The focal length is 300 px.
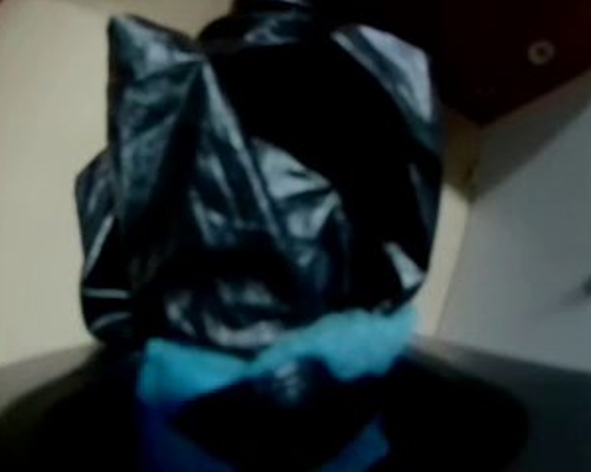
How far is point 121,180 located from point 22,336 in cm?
8.0

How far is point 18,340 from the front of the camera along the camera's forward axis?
8.5 centimetres

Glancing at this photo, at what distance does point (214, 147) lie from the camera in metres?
0.069

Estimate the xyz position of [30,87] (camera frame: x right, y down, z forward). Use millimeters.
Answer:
(-112, -60, 87)

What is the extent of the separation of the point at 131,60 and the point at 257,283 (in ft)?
0.218

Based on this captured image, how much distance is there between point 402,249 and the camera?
102 mm

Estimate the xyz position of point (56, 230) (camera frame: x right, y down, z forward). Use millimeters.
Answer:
(-89, 1, 92)

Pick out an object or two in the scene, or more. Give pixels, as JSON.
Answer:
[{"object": "umbrella", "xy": [259, 178]}]

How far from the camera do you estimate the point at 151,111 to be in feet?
0.214

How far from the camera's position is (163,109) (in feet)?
0.217

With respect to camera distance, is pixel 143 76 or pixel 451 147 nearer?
pixel 143 76

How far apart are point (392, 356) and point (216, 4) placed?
164 mm

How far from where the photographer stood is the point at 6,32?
0.082m

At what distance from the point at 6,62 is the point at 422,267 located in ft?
0.639

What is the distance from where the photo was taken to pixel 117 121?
0.210 ft

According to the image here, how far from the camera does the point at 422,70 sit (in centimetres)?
9.2

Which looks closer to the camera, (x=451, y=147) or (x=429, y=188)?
(x=429, y=188)

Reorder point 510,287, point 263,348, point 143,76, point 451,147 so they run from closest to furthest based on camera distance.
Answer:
point 143,76 → point 263,348 → point 510,287 → point 451,147
